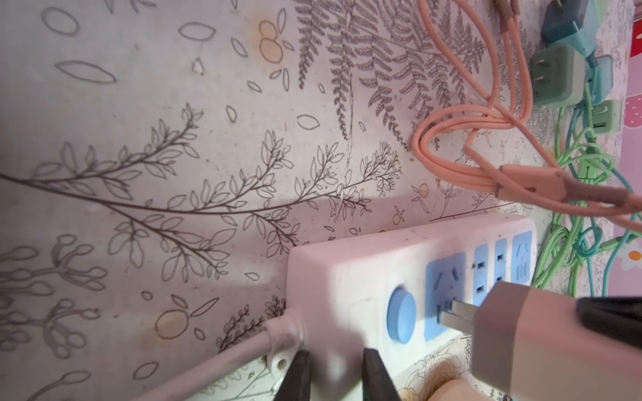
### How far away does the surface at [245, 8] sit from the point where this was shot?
9.8 cm.

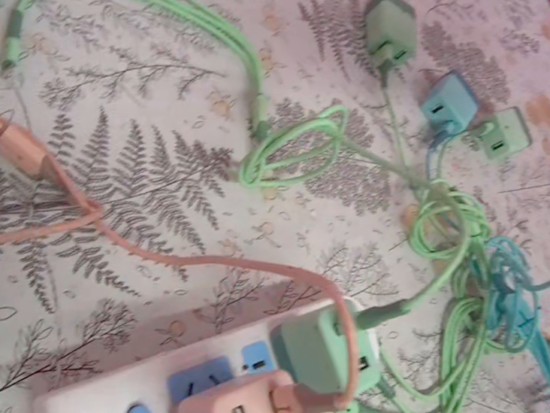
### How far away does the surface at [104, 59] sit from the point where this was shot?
30.1 cm.

